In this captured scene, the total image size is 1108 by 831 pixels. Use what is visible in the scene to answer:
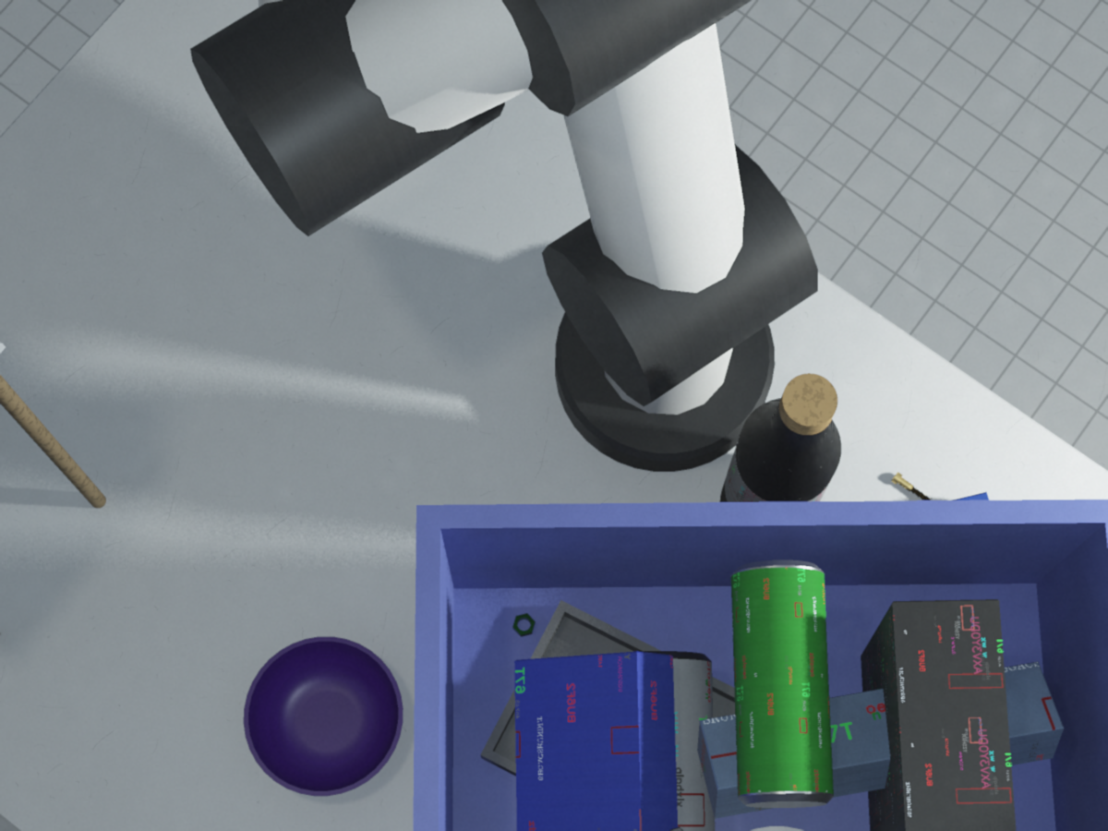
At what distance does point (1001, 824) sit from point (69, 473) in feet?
1.909

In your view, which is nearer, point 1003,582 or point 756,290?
point 756,290

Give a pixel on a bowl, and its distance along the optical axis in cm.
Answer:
(323, 716), 126.1 cm

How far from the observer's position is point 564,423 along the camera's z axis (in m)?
1.321

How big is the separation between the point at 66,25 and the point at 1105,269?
117.0 cm

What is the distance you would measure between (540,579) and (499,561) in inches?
2.26

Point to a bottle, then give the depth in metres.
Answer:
(787,446), 1.123 metres

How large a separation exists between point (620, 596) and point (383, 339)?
23.4 centimetres

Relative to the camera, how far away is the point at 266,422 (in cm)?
132.0

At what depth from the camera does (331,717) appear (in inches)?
49.65

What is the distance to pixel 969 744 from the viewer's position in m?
1.084

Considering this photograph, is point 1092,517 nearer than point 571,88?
No

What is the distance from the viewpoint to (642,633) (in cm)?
127.8

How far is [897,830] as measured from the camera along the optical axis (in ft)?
3.626

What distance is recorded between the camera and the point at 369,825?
4.089 feet

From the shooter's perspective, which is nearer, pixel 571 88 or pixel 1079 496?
pixel 571 88

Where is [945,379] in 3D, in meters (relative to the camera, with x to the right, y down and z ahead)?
(0.259, -0.023, 1.330)

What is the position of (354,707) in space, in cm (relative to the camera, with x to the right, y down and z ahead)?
(-12.6, 18.4, 126.3)

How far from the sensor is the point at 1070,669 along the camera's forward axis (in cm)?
120.5
